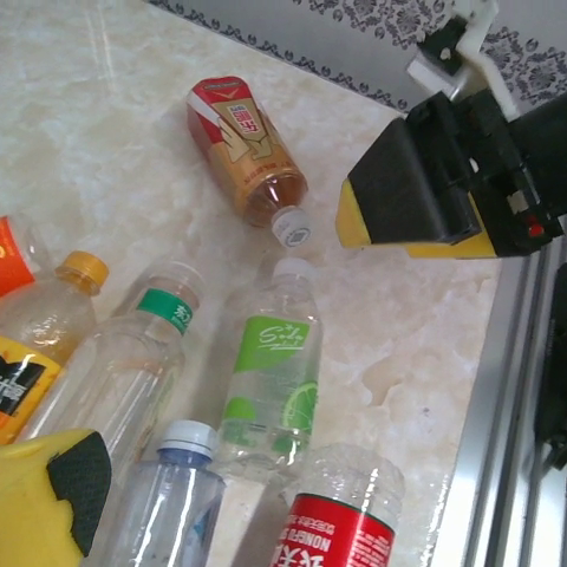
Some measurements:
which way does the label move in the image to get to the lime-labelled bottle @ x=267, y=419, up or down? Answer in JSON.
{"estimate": "up"}

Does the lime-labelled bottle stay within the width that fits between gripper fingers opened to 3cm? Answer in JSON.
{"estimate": false}

